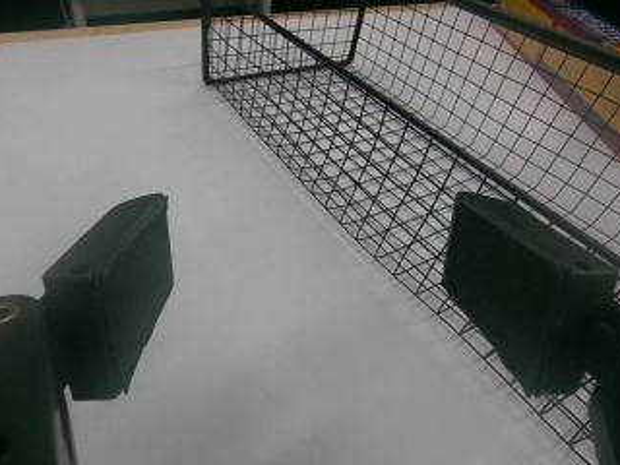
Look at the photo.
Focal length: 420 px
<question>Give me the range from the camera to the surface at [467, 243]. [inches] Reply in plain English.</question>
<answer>Roughly 3.8 inches.</answer>
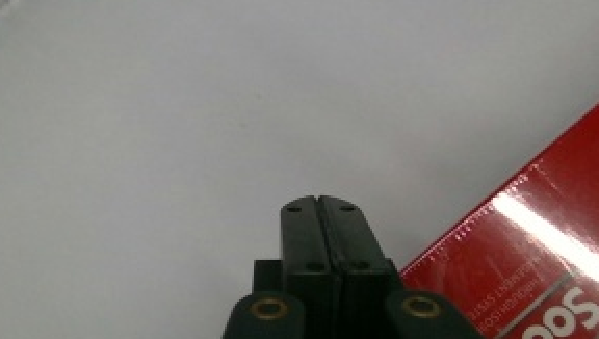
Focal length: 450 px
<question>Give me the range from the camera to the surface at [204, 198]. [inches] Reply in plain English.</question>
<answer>Roughly 6.7 inches.</answer>
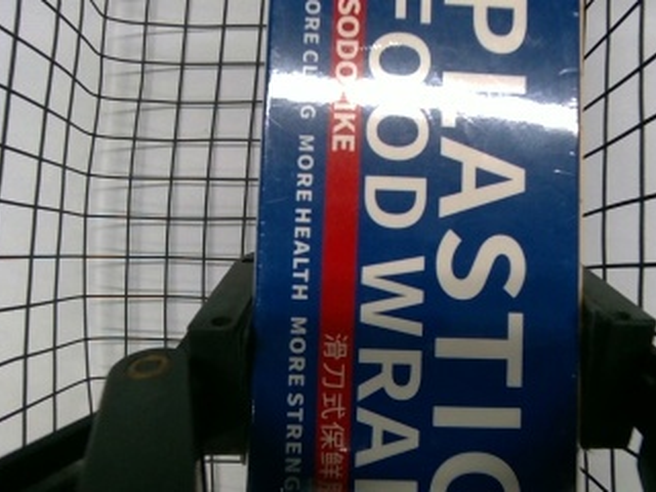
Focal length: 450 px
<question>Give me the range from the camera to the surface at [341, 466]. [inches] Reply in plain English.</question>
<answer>Roughly 2.4 inches.</answer>
